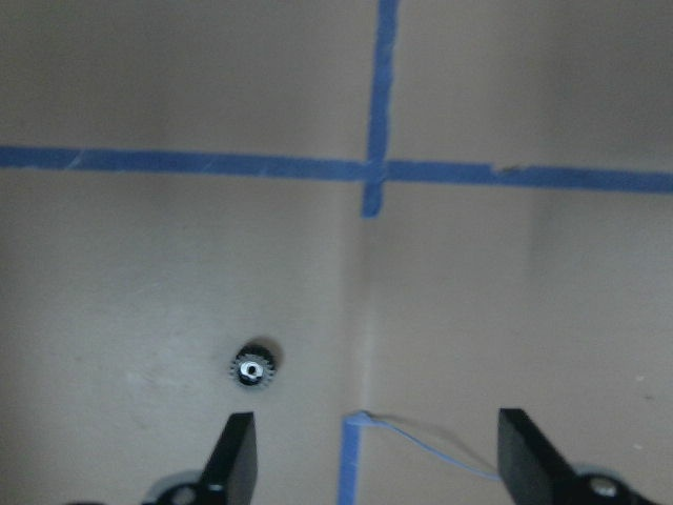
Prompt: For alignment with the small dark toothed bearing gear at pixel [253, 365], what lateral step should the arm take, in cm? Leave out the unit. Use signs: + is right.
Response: -5.5

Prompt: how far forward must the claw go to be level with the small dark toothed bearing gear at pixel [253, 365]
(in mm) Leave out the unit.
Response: 86

